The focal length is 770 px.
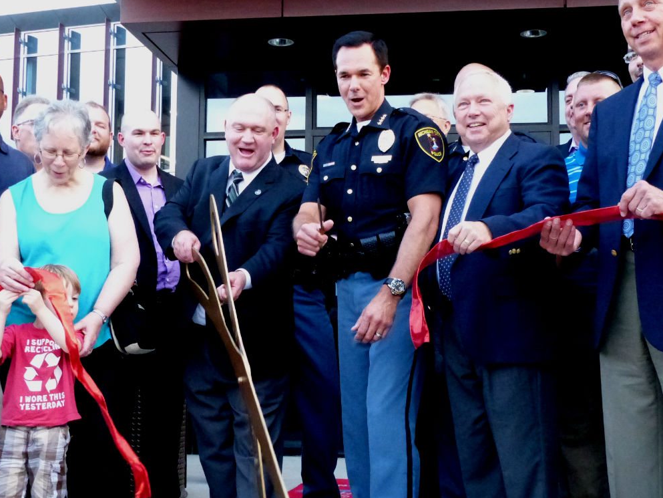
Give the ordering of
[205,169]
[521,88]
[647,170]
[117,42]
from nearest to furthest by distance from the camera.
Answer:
[647,170], [205,169], [521,88], [117,42]

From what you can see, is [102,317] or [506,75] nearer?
[102,317]

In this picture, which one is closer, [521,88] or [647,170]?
[647,170]

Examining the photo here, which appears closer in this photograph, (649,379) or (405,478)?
(649,379)

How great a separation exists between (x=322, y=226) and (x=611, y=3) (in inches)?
154

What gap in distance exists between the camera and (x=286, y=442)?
5411mm

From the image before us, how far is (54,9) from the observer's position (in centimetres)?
1574

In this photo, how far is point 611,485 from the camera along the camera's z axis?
2.16 m

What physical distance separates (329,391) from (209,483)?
2.67 ft

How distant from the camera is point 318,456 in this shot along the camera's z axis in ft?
11.1

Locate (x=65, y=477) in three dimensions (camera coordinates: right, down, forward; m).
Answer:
(-0.89, 0.77, 2.57)

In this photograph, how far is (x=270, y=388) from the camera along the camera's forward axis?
2867 mm

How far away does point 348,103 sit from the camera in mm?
2731

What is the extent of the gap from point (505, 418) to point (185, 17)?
4.66m

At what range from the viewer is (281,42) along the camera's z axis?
21.1 feet

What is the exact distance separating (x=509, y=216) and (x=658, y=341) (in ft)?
1.81

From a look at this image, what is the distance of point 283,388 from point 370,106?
1.11m

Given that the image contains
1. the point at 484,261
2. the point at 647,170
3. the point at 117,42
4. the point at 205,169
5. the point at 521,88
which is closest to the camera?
the point at 647,170

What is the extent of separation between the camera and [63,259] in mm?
2721

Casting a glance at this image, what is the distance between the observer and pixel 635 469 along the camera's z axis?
6.87ft

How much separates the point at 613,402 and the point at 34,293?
1.83 metres

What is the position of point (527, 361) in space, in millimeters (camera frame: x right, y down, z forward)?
(596, 344, 2313)

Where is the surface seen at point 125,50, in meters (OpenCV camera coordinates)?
(-4.44, -4.26, 16.66)
